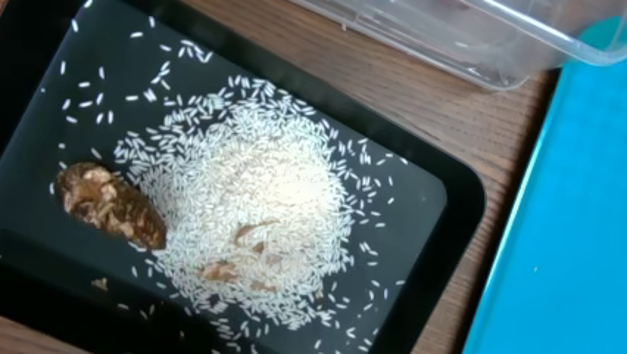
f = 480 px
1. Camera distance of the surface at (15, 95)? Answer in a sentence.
By my estimate, the surface at (15, 95) is 28.7 centimeters from the camera.
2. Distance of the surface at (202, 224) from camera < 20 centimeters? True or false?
false
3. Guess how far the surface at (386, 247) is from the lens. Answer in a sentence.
In camera coordinates, the surface at (386, 247) has a depth of 30.5 centimeters.
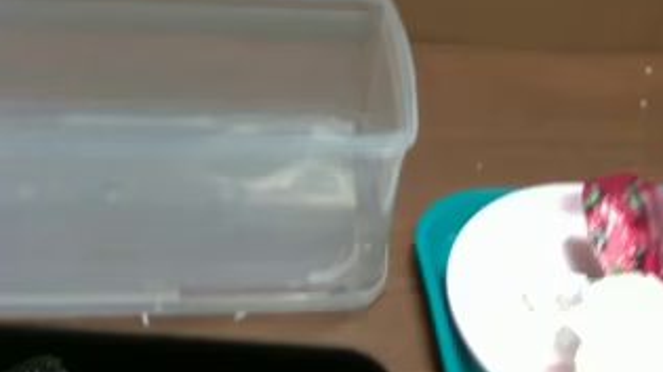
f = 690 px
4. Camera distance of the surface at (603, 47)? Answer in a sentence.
By my estimate, the surface at (603, 47) is 62.6 centimeters from the camera.
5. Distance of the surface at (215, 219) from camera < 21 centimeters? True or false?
false
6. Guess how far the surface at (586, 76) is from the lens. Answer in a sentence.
In camera coordinates, the surface at (586, 76) has a depth of 58.0 centimeters.
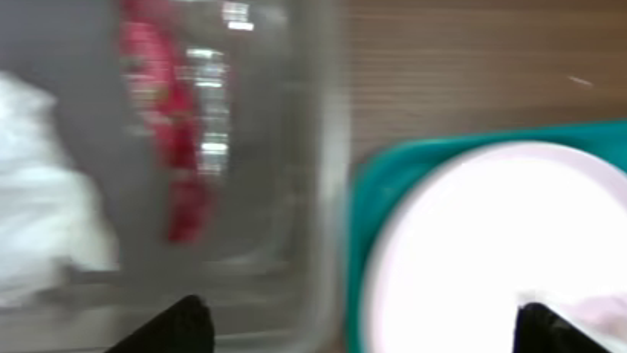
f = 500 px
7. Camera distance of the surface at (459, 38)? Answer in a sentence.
By my estimate, the surface at (459, 38) is 28.8 centimeters from the camera.
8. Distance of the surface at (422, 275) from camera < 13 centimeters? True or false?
false
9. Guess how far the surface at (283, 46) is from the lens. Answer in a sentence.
In camera coordinates, the surface at (283, 46) has a depth of 28.2 centimeters.
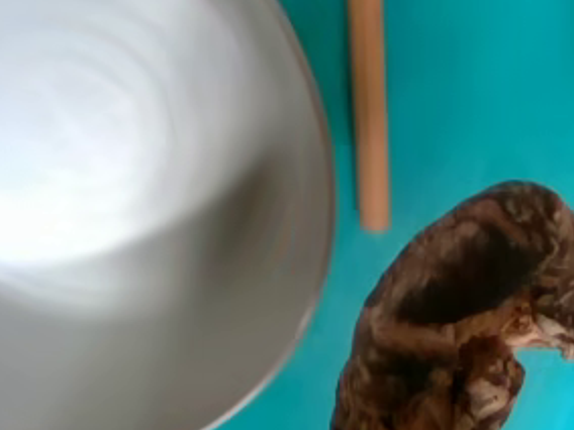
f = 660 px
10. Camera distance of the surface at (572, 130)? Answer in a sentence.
By my estimate, the surface at (572, 130) is 14.8 centimeters from the camera.
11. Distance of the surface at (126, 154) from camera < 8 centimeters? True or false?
false
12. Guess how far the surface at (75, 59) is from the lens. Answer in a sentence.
In camera coordinates, the surface at (75, 59) has a depth of 15.3 centimeters.
